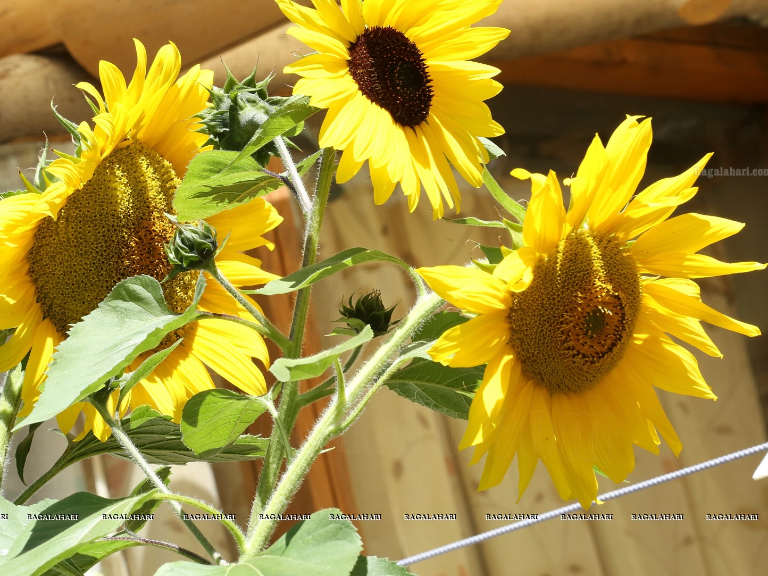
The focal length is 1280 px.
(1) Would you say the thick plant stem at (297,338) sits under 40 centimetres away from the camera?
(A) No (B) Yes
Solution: (A)
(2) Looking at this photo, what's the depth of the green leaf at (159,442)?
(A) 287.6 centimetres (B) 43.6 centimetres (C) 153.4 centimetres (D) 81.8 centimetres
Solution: (D)
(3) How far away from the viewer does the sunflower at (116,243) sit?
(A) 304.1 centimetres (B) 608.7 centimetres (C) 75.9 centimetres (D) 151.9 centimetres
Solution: (C)
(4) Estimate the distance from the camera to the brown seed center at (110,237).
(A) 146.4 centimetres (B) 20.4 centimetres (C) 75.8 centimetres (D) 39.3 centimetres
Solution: (C)
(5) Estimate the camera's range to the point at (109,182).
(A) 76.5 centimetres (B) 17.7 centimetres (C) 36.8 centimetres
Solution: (A)
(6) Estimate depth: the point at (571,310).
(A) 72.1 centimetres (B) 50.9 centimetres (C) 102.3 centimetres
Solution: (A)
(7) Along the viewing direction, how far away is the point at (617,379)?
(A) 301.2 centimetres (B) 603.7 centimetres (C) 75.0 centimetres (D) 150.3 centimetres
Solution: (C)
